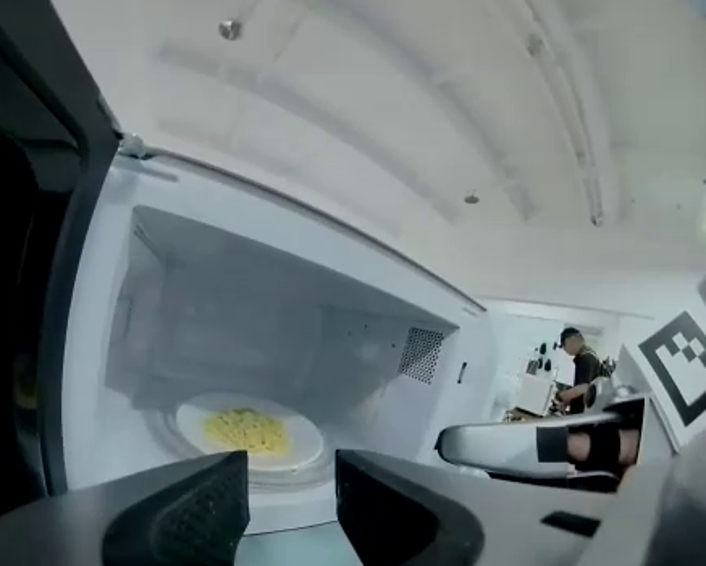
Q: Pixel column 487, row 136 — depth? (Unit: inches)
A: about 117.8 inches
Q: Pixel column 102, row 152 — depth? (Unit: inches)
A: about 2.6 inches
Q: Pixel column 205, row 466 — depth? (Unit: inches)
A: about 2.5 inches
